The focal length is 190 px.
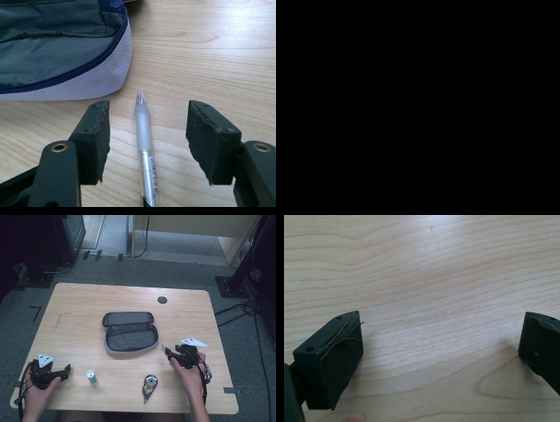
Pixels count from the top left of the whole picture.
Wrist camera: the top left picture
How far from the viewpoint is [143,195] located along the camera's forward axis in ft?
0.41

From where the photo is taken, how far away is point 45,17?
21.7 cm

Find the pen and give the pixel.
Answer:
[144, 142]

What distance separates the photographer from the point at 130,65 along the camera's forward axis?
7.57 inches

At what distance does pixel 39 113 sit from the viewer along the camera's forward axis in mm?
180

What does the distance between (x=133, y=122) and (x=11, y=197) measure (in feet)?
0.35

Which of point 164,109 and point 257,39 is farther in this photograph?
point 257,39

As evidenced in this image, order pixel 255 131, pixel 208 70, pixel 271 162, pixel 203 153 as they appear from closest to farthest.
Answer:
pixel 271 162 < pixel 203 153 < pixel 255 131 < pixel 208 70

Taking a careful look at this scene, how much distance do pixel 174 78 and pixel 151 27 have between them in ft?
0.26

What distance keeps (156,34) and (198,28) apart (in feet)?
0.15

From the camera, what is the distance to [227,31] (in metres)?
0.20

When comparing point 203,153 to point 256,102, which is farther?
point 256,102

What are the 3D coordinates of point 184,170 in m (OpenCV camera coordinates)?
(0.033, 0.047, 0.134)

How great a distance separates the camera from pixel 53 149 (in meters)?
0.07

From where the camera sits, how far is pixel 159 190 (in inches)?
5.11

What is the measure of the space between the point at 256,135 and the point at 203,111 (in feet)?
0.26

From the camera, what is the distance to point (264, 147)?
0.222 ft

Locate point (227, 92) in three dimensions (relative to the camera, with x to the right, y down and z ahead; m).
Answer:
(0.076, -0.009, 0.159)
